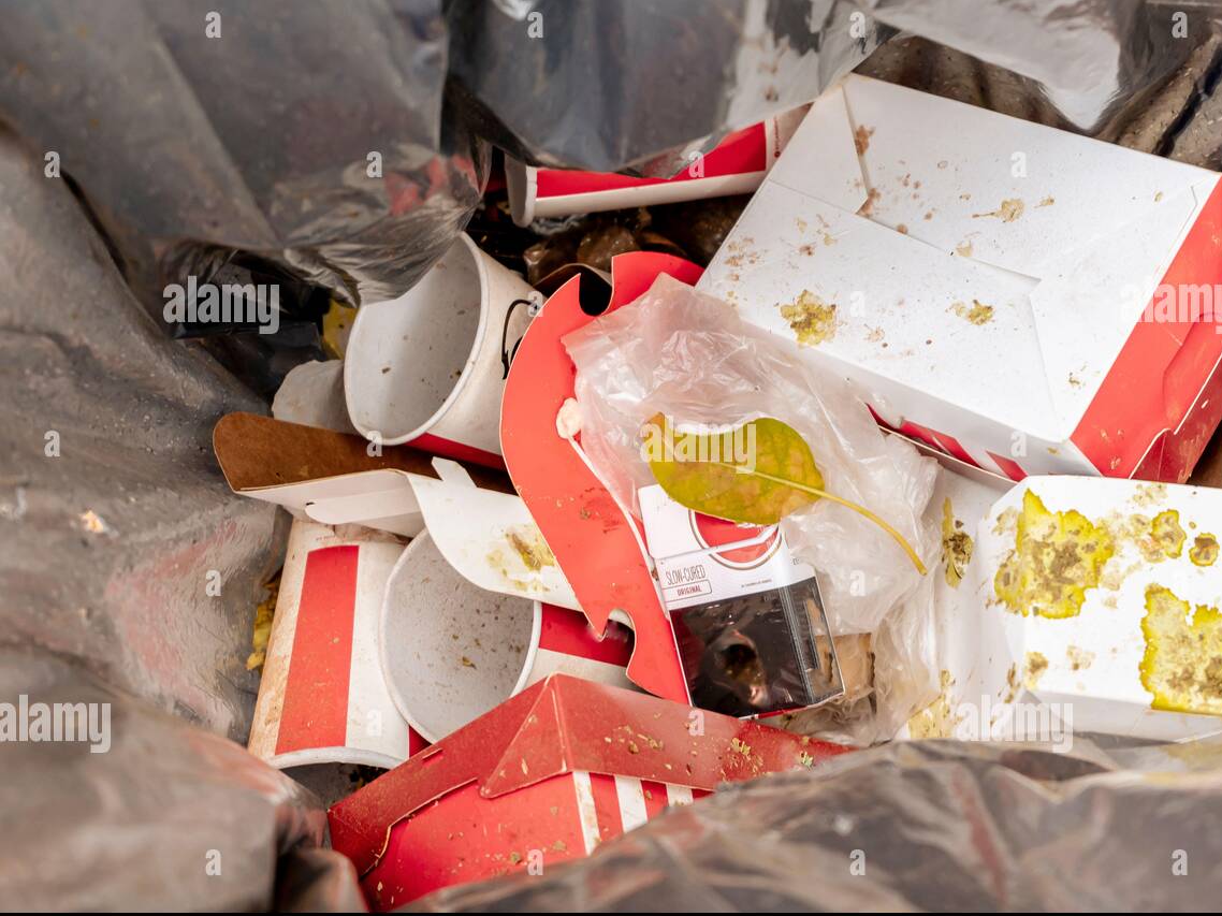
* **the crumpled plastic bag near [843, 442] / the surface at [9, 767] distance:** 12.6 inches
* **the surface at [343, 11]/the crumpled plastic bag near [843, 442] farther from lens:** the crumpled plastic bag near [843, 442]
* **the red cardboard scrap near [548, 784] ↔ the yellow leaf near [744, 473] distance:** 5.7 inches
* **the yellow leaf near [744, 473] depth from viewpoint:** 22.3 inches
* **distance the red and white striped carton near [1008, 280] to the white paper cup near [329, 654]:** 12.0 inches
* **the red cardboard scrap near [548, 784] depth (from camera):** 19.4 inches
* **more distant of the white paper cup near [329, 654] / the surface at [256, 142]:** the white paper cup near [329, 654]
* **spatial distance the surface at [921, 64] to the surface at [343, 11]:** 10.9 inches
